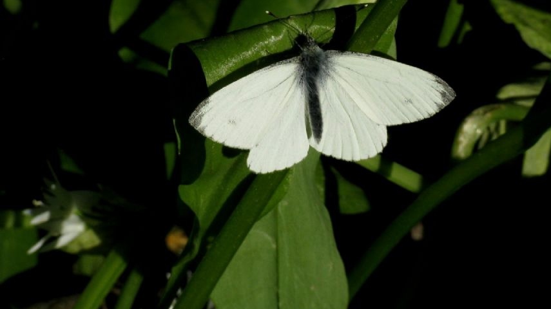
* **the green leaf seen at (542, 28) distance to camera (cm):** 19.3
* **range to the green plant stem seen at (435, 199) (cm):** 15.9
